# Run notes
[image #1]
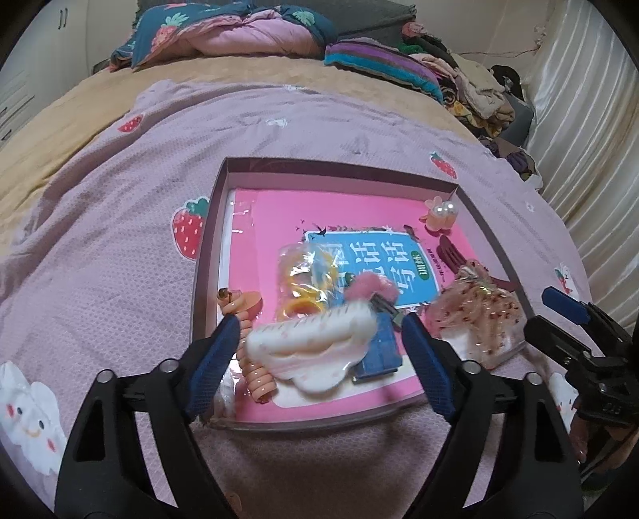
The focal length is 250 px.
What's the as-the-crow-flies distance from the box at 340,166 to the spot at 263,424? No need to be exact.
24 centimetres
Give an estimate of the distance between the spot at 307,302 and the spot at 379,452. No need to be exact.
12 centimetres
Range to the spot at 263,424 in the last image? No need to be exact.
10 centimetres
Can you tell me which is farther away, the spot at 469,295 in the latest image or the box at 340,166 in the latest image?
the box at 340,166 in the latest image
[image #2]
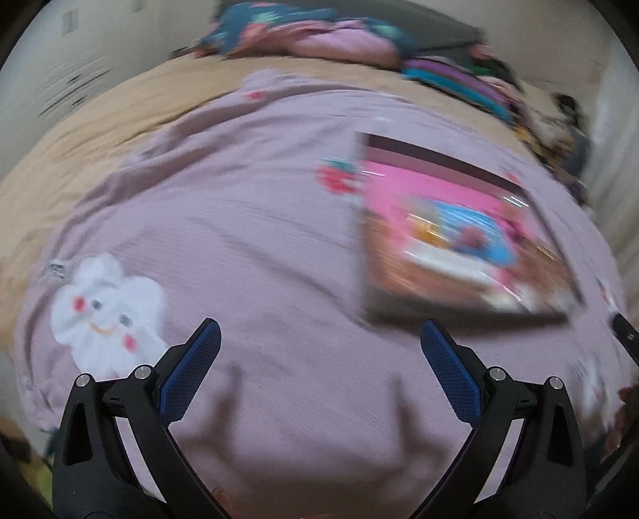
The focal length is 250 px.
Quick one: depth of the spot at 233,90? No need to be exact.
47 centimetres
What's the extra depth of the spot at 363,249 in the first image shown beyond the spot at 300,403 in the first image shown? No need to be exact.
9 centimetres
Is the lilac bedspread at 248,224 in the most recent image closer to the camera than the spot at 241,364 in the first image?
nope
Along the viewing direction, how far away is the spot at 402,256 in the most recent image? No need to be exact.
19 centimetres
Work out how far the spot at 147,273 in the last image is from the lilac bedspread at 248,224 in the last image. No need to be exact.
10 centimetres
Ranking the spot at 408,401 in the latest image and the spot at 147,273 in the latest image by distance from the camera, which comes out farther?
the spot at 147,273 in the latest image
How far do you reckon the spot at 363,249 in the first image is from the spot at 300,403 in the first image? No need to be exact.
14 centimetres
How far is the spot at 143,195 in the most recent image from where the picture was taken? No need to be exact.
22 centimetres
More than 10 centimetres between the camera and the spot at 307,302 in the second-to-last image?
yep
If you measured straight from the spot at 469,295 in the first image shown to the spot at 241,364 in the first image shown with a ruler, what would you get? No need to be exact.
18 centimetres
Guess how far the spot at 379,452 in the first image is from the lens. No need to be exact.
13 centimetres
